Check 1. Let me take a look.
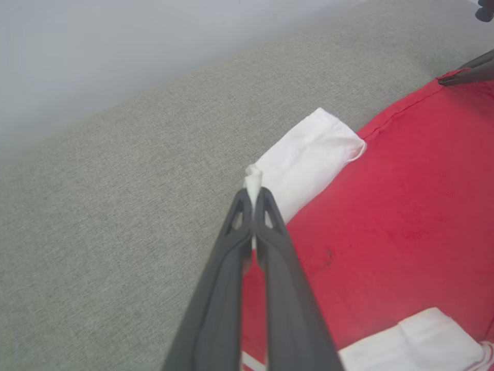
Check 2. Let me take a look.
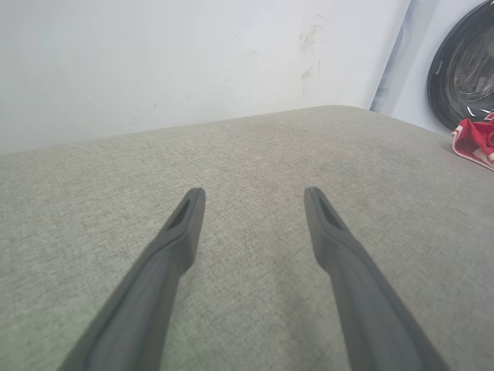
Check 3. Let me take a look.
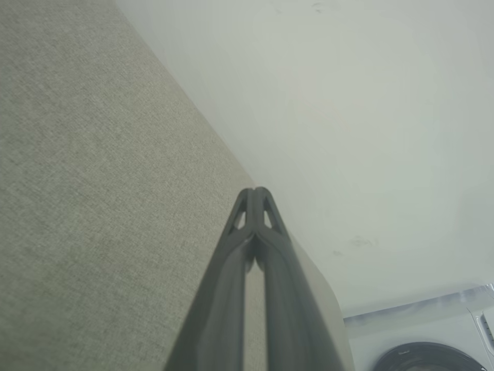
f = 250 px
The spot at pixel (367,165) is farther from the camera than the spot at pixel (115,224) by 0.473 metres.
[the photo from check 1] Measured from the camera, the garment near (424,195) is 0.242 metres away.
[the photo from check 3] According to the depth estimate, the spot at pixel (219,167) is 0.353 metres from the camera.
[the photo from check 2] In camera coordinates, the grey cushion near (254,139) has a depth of 0.292 metres.
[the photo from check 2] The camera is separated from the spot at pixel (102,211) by 0.164 metres.
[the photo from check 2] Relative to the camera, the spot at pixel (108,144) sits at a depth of 0.250 metres.
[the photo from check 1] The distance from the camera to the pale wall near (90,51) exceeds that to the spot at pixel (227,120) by 0.112 metres.
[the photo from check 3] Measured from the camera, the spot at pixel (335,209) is 0.770 metres away.
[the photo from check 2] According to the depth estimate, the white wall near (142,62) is 0.427 metres from the camera.
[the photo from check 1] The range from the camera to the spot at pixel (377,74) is 0.321 metres.
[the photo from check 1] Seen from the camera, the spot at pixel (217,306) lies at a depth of 0.062 metres.
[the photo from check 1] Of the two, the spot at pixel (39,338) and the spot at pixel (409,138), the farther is the spot at pixel (409,138).
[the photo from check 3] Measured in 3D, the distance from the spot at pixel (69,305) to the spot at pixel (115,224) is 0.057 metres.
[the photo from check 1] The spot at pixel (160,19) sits 0.419 metres from the camera.
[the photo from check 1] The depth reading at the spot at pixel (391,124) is 0.280 metres.
